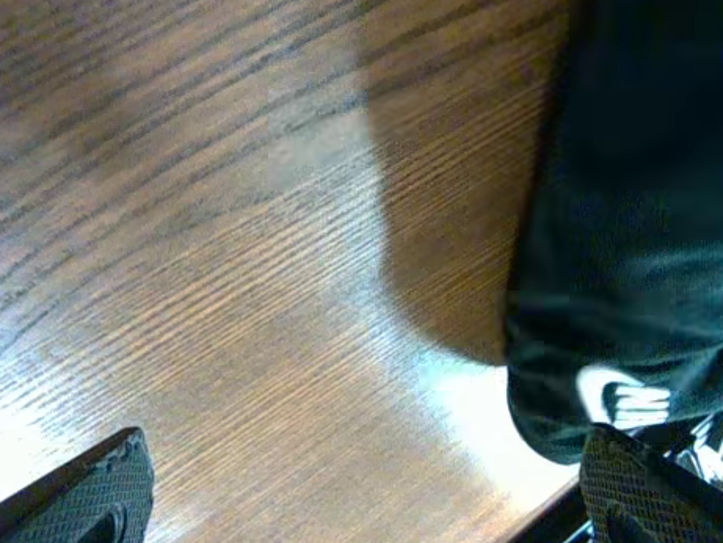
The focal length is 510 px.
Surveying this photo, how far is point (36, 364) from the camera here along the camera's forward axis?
0.118 m

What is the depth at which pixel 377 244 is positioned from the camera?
5.84 inches

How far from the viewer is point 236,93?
11.0cm

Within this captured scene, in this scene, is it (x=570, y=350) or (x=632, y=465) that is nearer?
(x=632, y=465)

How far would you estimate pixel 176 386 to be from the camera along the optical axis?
14.0 cm

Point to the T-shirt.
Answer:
(698,211)

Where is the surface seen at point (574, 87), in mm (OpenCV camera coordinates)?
(61, -53, 143)

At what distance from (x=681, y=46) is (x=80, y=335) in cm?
16.3

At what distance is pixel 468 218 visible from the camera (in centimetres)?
16.0

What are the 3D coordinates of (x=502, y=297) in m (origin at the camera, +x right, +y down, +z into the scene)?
(0.053, 0.010, 0.189)

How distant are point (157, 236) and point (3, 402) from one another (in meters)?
0.053

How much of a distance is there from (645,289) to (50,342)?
164mm

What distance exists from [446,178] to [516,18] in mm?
45

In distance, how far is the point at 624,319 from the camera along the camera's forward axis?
0.162 metres

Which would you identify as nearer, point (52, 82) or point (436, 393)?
point (52, 82)

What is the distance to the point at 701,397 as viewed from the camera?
18.7cm

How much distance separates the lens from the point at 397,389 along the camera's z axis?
0.187 metres

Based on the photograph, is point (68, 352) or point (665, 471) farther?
point (68, 352)
